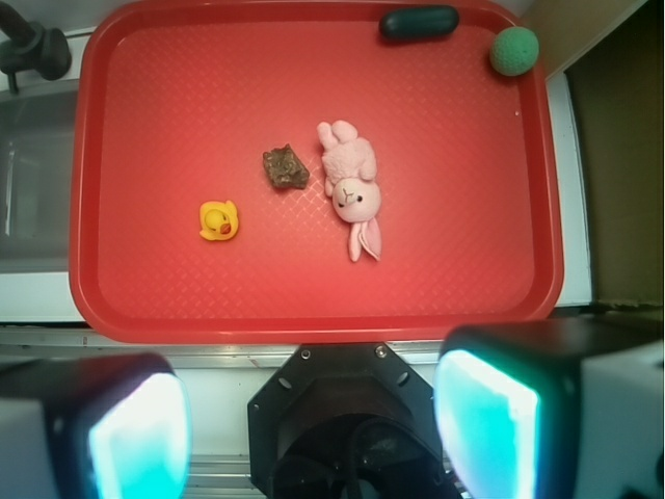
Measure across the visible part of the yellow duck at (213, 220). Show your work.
Real size ≈ 3.1 cm
Edge pixels: (200, 220), (238, 220)
Size in the image = 238 - 200 = 38 px
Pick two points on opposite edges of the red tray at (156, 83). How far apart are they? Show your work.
Real size ≈ 40.9 cm
Edge pixels: (74, 172), (555, 172)
Size in the image = 555 - 74 = 481 px
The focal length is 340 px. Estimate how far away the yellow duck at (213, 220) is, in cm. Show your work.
Distance from the camera = focal length * real size / size in the image = 340 * 3.1 / 38 = 27.7 cm
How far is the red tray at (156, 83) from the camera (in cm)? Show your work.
Distance from the camera = focal length * real size / size in the image = 340 * 40.9 / 481 = 28.9 cm
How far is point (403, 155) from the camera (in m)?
0.300
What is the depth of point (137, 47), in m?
0.296
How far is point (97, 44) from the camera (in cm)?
28.0
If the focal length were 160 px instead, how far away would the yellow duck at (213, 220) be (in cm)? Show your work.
Distance from the camera = focal length * real size / size in the image = 160 * 3.1 / 38 = 13.1 cm
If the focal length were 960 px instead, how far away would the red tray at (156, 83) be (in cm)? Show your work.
Distance from the camera = focal length * real size / size in the image = 960 * 40.9 / 481 = 81.6 cm
